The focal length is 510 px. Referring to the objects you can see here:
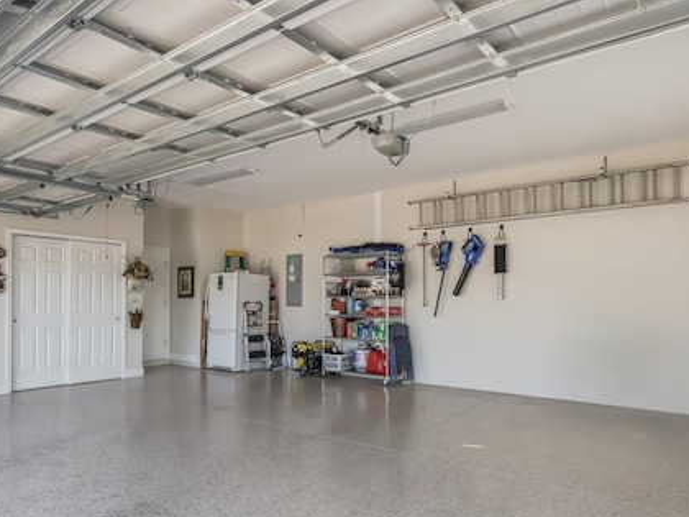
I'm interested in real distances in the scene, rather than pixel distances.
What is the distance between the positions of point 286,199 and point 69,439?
5.14 metres

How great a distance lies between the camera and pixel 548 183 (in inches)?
250

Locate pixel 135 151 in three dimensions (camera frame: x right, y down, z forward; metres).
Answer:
(-1.78, -0.89, 4.35)

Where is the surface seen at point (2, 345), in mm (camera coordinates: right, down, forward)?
(-4391, 1126, 6318)

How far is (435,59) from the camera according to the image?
3.10 m

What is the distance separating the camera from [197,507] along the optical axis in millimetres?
2859

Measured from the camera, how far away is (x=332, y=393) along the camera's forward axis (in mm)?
6588

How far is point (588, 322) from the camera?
6014mm

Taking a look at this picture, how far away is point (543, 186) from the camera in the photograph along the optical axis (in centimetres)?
643

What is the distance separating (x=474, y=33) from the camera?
261cm

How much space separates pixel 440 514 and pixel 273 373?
5.73 metres

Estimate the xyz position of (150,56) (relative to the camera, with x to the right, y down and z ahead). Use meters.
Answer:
(-1.10, -1.12, 2.93)

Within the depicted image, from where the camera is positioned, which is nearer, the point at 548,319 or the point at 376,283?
the point at 548,319

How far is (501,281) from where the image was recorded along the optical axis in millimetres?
6698

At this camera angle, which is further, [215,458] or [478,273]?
[478,273]

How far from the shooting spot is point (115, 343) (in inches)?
298

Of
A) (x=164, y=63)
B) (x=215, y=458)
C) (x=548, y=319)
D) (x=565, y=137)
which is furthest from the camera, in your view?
(x=548, y=319)

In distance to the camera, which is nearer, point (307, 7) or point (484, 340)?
point (307, 7)

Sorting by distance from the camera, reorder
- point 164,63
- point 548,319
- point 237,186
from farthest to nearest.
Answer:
point 237,186 > point 548,319 > point 164,63

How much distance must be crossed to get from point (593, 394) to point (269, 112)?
4.86 meters

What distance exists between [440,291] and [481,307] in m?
0.63

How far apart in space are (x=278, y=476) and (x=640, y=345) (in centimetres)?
442

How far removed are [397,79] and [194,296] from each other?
22.5 ft
